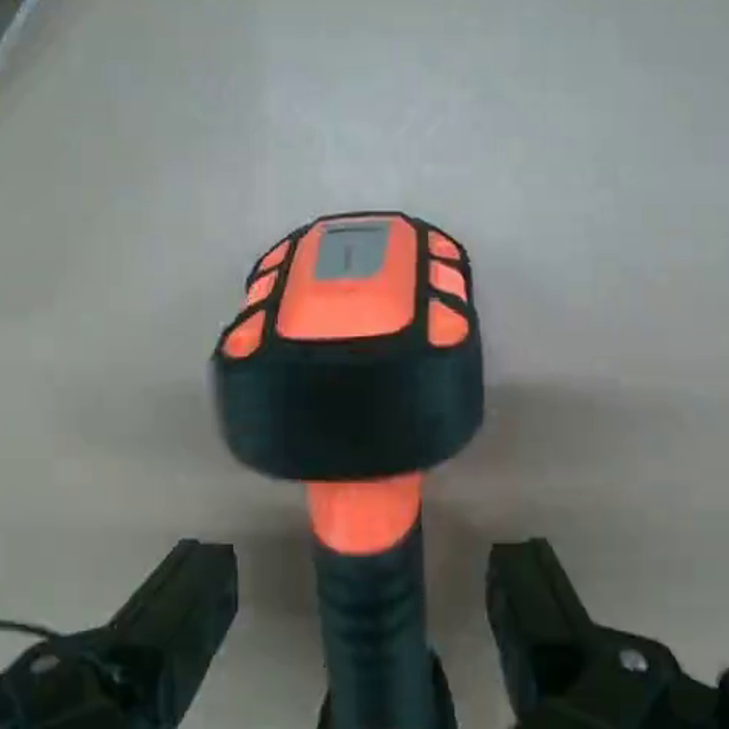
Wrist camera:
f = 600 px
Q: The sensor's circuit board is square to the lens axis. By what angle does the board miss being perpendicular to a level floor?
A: 81°
